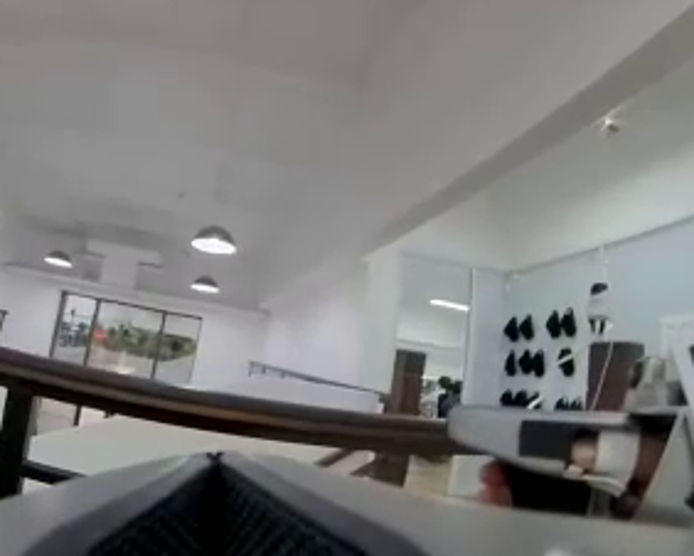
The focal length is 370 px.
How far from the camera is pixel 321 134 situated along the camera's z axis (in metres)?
3.741

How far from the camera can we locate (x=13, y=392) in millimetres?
481

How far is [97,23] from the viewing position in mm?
2044

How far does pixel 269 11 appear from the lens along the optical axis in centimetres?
233.0

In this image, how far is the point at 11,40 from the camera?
6.170 feet

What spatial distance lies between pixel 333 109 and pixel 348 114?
0.159 meters

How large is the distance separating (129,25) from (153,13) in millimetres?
246

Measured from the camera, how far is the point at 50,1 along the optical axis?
1.728m

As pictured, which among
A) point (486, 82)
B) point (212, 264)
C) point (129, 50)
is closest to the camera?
point (486, 82)

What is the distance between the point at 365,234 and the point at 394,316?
30.83 inches

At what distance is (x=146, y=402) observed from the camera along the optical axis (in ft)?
1.884

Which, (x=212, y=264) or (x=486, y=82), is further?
(x=212, y=264)

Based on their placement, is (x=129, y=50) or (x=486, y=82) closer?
(x=486, y=82)

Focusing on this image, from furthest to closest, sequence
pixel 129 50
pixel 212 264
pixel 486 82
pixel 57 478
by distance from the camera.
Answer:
pixel 212 264 > pixel 129 50 > pixel 486 82 > pixel 57 478

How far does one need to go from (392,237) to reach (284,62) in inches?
66.09

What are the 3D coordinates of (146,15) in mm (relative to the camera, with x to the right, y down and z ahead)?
(-1332, -2025, 2130)

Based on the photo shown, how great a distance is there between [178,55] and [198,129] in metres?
0.976

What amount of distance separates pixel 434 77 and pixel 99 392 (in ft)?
8.379

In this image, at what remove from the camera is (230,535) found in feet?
0.296

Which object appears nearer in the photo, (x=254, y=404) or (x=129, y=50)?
(x=254, y=404)

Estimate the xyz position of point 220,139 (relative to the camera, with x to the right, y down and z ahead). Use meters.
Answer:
(-1.275, -1.517, 3.650)

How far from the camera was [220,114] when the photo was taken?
3.300 meters

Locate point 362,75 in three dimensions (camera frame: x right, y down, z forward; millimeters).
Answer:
(222, -1714, 3044)
